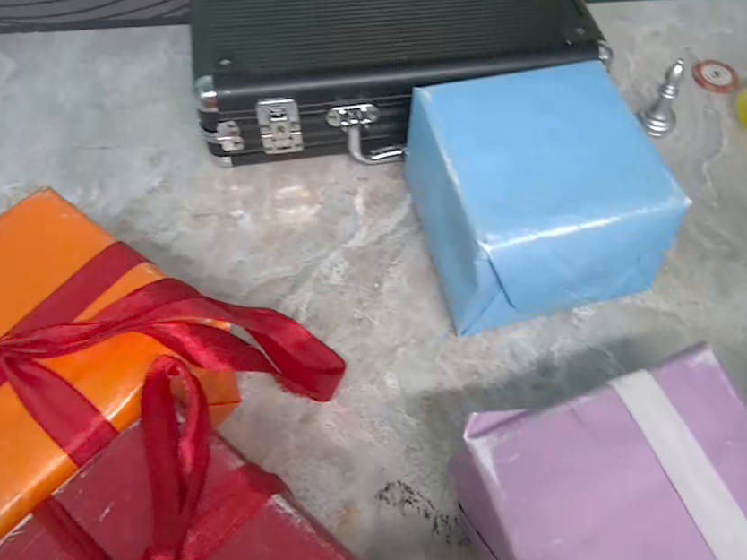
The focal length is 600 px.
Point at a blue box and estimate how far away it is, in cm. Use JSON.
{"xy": [550, 199], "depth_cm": 33.6}
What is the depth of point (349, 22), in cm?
43.3
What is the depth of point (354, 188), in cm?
44.0
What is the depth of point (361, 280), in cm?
40.0
